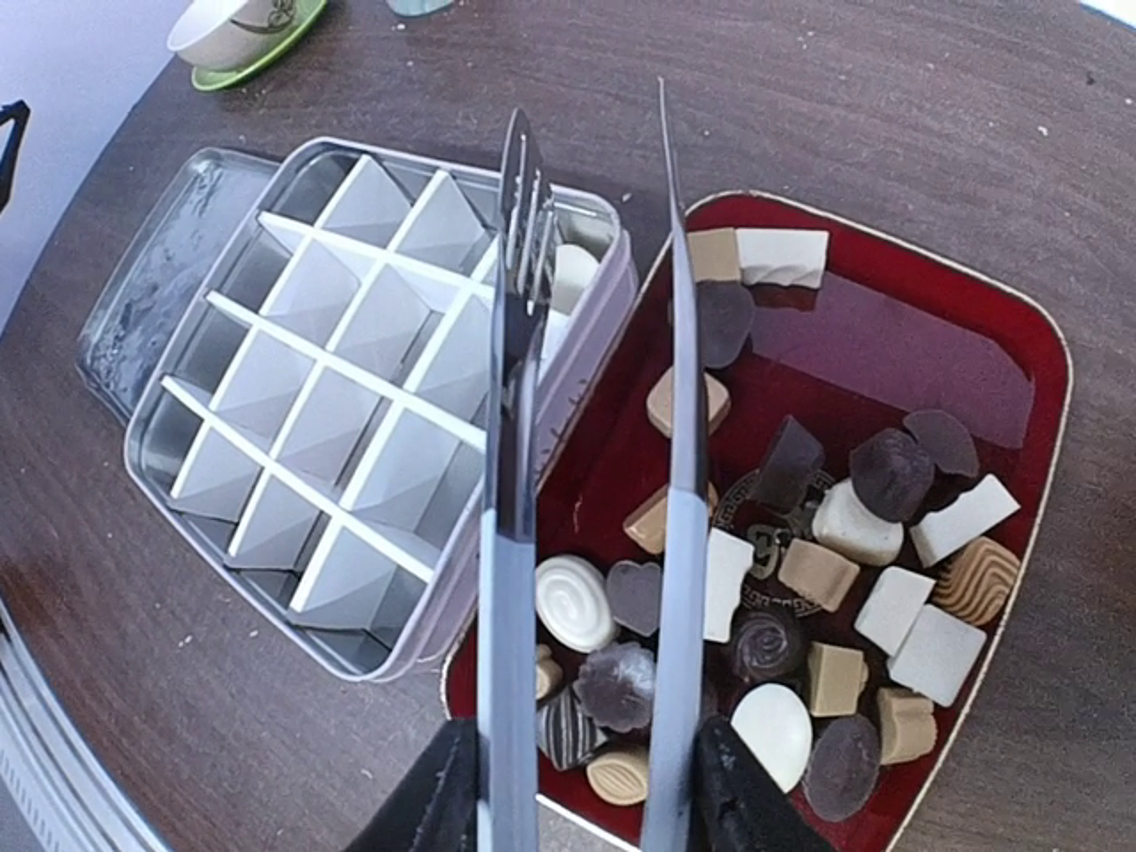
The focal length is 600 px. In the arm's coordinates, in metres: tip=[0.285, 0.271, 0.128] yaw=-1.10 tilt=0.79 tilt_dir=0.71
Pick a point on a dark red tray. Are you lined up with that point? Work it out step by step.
Dark red tray: at (1048, 355)
Where the gripper would land if it went straight down: (657, 690)
Error right in the picture ≈ 0.159 m
Error up in the picture ≈ 0.103 m
Picture right, in the arm's axes = (cos(yaw), sin(yaw)) = (cos(-1.10), sin(-1.10)) = (0.454, -0.891)
Picture up, in the arm's axes = (-sin(yaw), cos(yaw)) = (0.891, 0.454)
Move = error right * picture right + error up * picture up = 0.159 * (0.454, -0.891) + 0.103 * (0.891, 0.454) = (0.164, -0.095) m
Target = tip + move = (0.285, 0.271) + (0.164, -0.095) = (0.449, 0.176) m
Distance to move = sqrt(0.164^2 + (-0.095)^2) = 0.190 m
Lined up (within 0.02 m)? 0.190 >= 0.02, so no
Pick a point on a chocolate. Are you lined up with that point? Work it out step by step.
Chocolate: at (835, 586)
Where the gripper would land if it went straight down: (657, 690)
Error right in the picture ≈ 0.058 m
Error up in the picture ≈ 0.030 m
Picture right, in the arm's axes = (cos(yaw), sin(yaw)) = (cos(-1.10), sin(-1.10)) = (0.454, -0.891)
Picture up, in the arm's axes = (-sin(yaw), cos(yaw)) = (0.891, 0.454)
Move = error right * picture right + error up * picture up = 0.058 * (0.454, -0.891) + 0.030 * (0.891, 0.454) = (0.053, -0.038) m
Target = tip + move = (0.285, 0.271) + (0.053, -0.038) = (0.338, 0.233) m
Distance to move = sqrt(0.053^2 + (-0.038)^2) = 0.065 m
Lined up (within 0.02 m)? 0.065 >= 0.02, so no
